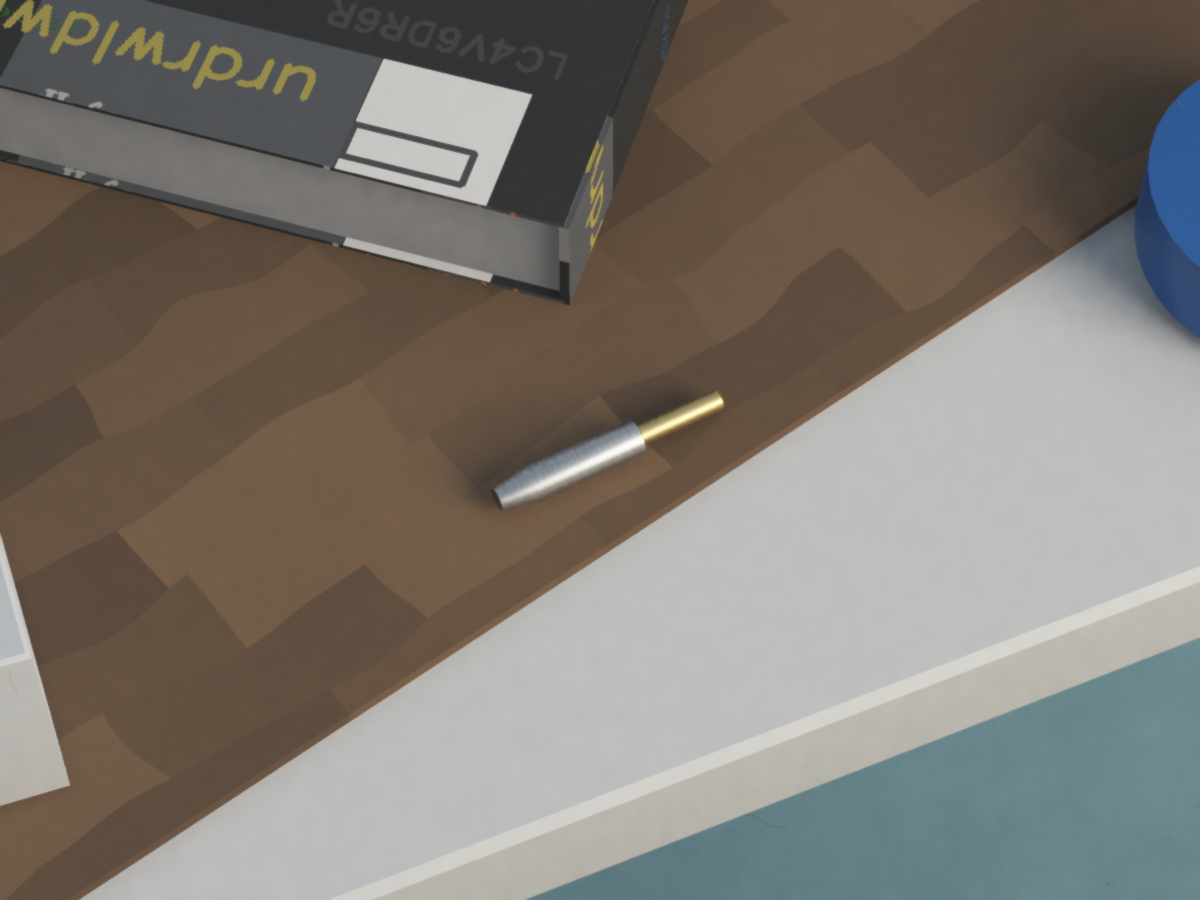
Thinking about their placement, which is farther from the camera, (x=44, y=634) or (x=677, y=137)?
(x=677, y=137)

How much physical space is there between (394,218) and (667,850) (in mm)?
671

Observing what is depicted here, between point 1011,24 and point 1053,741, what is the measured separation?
0.662 metres

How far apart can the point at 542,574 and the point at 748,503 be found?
0.042 meters

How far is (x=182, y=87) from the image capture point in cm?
60.8

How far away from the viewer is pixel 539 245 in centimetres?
60.1

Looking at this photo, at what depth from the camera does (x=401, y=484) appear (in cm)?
58.8

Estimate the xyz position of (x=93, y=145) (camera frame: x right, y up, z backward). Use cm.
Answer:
(-9.8, 5.9, -61.9)

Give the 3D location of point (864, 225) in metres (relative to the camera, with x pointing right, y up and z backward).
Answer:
(0.052, 0.044, -0.621)

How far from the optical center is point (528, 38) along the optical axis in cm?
61.4

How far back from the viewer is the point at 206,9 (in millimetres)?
618

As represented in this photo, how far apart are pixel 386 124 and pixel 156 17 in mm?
53

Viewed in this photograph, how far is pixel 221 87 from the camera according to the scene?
23.92 inches

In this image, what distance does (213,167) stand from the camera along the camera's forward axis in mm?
612

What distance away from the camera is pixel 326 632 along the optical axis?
0.571 m

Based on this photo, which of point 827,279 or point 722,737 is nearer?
point 722,737

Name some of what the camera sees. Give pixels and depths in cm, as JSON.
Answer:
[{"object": "plug", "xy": [597, 454], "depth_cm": 58.4}]

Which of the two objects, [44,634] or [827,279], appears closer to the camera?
[44,634]
